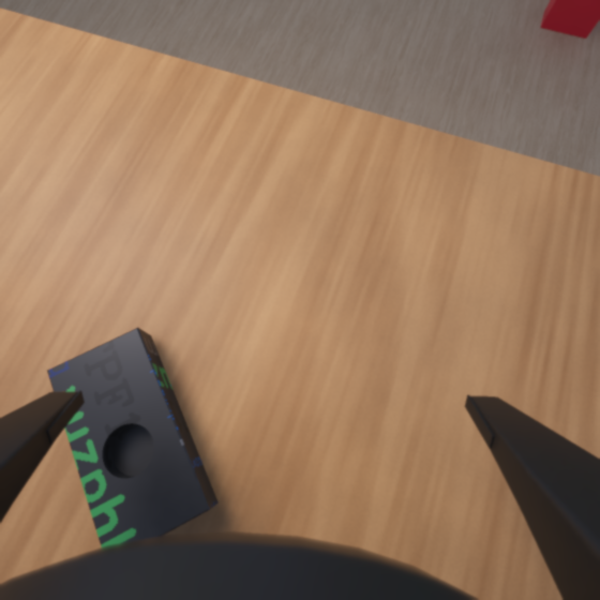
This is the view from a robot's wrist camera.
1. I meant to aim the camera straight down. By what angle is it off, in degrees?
18°.
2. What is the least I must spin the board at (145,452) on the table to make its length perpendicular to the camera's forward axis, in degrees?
63°.
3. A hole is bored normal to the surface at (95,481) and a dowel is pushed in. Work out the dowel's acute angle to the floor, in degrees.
90°.
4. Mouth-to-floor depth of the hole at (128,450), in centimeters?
0.7cm.
